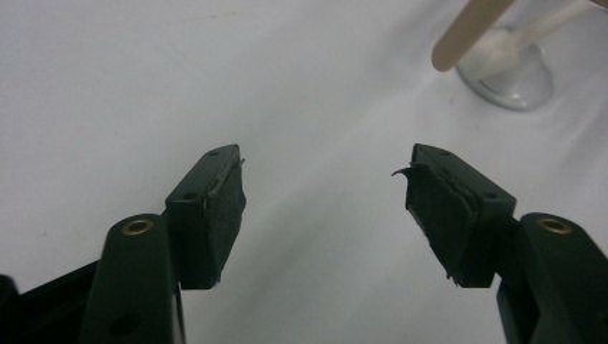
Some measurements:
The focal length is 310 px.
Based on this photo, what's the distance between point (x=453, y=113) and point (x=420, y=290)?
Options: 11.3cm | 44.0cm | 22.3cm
11.3cm
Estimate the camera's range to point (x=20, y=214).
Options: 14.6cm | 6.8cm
14.6cm
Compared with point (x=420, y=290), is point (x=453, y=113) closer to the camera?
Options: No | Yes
No
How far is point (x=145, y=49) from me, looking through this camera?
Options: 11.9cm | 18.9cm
18.9cm
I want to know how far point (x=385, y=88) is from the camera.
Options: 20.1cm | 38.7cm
20.1cm
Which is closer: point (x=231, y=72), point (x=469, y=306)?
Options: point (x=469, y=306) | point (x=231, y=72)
point (x=469, y=306)
